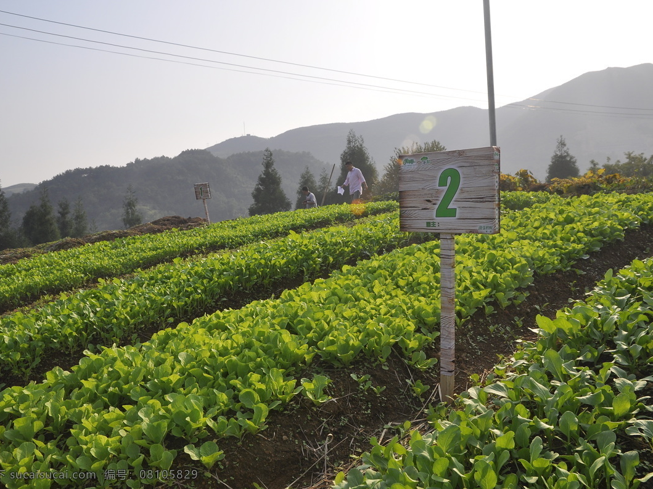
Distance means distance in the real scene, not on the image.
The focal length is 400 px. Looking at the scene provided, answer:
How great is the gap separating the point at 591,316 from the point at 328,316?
218cm

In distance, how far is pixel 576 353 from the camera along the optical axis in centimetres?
295

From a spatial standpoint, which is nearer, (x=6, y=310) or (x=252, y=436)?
(x=252, y=436)

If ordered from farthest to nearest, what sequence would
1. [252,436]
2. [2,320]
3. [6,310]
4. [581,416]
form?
[6,310] > [2,320] > [252,436] > [581,416]

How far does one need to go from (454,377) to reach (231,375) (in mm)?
1748

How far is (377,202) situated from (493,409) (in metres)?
13.8

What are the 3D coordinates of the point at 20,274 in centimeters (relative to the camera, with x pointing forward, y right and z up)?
(939, -717, -71)

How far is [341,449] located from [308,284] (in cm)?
240

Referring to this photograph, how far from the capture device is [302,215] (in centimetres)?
1395

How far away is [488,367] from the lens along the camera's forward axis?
3.81 m

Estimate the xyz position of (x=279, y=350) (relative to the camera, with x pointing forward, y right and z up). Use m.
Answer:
(3.35, -0.39, -0.88)

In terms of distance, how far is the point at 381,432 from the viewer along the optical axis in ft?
9.97

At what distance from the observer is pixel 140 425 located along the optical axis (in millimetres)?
2498

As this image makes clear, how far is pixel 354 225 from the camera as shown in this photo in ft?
40.3

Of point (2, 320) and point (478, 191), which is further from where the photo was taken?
point (2, 320)

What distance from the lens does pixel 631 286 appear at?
12.4ft

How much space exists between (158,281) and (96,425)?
3832 mm

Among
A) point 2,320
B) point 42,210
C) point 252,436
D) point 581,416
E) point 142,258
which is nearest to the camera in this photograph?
point 581,416

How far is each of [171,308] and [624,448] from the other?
5.00 metres

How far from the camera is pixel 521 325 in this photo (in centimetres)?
451

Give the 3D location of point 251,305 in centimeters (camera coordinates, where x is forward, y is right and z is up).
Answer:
(457, -85, -69)

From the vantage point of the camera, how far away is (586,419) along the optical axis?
2225 millimetres

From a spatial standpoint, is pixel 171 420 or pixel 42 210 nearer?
pixel 171 420
